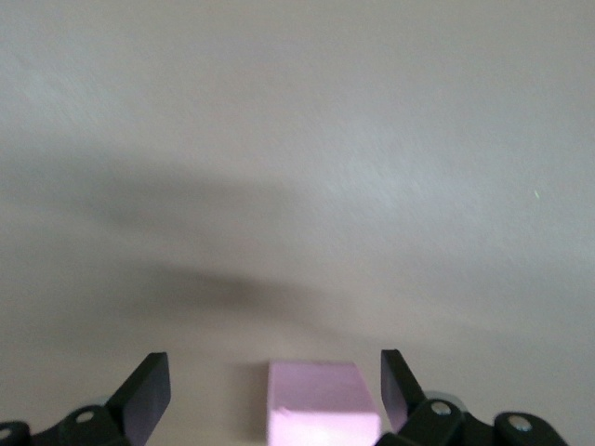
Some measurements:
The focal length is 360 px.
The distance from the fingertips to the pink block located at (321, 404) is 8.4 cm.
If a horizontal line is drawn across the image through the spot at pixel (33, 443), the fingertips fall above it.
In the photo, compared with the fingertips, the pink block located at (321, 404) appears lower.
